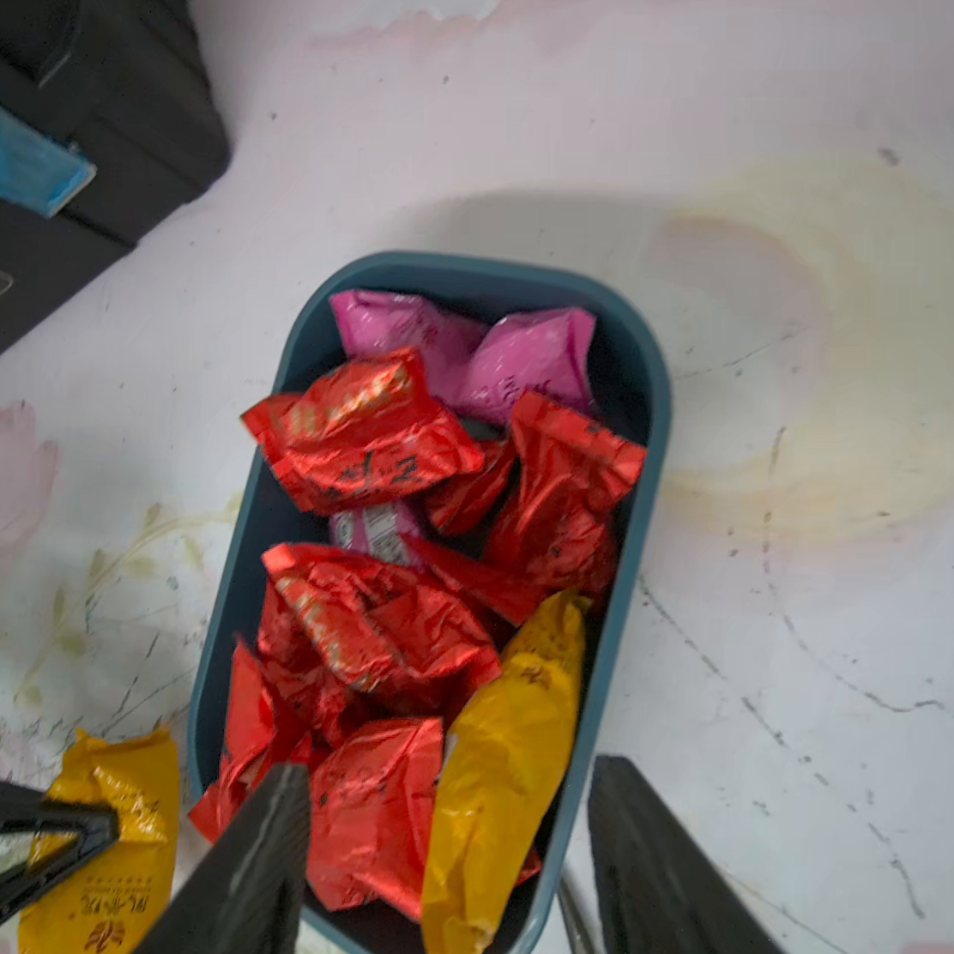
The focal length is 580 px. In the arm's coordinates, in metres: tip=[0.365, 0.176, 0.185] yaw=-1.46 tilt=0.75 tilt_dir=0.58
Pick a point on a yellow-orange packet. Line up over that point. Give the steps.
Yellow-orange packet: at (511, 733)
Spot straight below the gripper: (569, 692)
Error right in the picture ≈ -0.015 m
Error up in the picture ≈ -0.010 m
Picture right, in the arm's axes = (cos(yaw), sin(yaw)) = (cos(-1.46), sin(-1.46)) = (0.111, -0.994)
Picture up, in the arm's axes = (-sin(yaw), cos(yaw)) = (0.994, 0.111)
Move = error right × picture right + error up × picture up = -0.015 × (0.111, -0.994) + (-0.010) × (0.994, 0.111) = (-0.012, 0.014) m
Target = tip + move = (0.365, 0.176) + (-0.012, 0.014) = (0.353, 0.190) m
Length of the move = √((-0.012)² + 0.014²) = 0.018 m
Lined up before the move (within 0.02 m)? 0.018 < 0.02, so yes
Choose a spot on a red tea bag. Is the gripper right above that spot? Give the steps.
Red tea bag: at (362, 440)
Spot straight below the gripper: (569, 692)
Error right in the picture ≈ -0.080 m
Error up in the picture ≈ 0.085 m
Picture right, in the arm's axes = (cos(yaw), sin(yaw)) = (cos(-1.46), sin(-1.46)) = (0.111, -0.994)
Picture up, in the arm's axes = (-sin(yaw), cos(yaw)) = (0.994, 0.111)
Move = error right × picture right + error up × picture up = -0.080 × (0.111, -0.994) + 0.085 × (0.994, 0.111) = (0.076, 0.089) m
Target = tip + move = (0.365, 0.176) + (0.076, 0.089) = (0.441, 0.265) m
Length of the move = √(0.076² + 0.089²) = 0.117 m
Lined up (within 0.02 m)? 0.117 ≥ 0.02, so no
